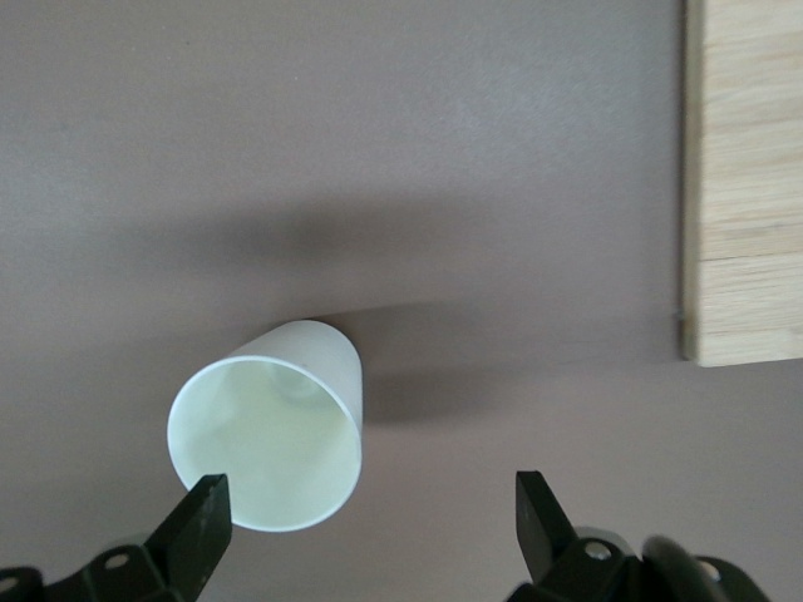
displacement to the wooden cutting board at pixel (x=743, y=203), fingertip origin, gripper axes
0.167 m to the right, 0.098 m up and 0.066 m forward
fingers to the white cup how far
0.099 m
